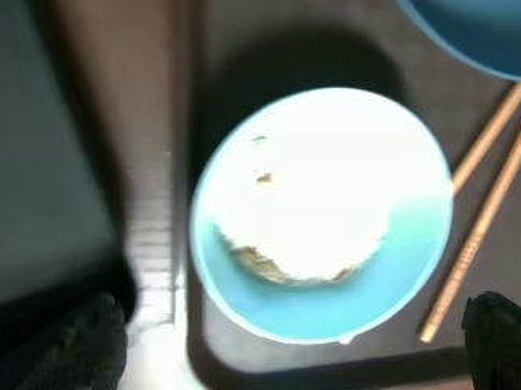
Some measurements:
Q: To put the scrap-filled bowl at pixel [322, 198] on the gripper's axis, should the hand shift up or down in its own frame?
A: Move the gripper down.
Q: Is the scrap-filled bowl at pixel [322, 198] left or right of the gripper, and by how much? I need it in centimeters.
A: 1.6 centimeters to the right or so.
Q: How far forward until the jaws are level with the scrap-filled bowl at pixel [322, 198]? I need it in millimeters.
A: That'd be 153 millimeters.
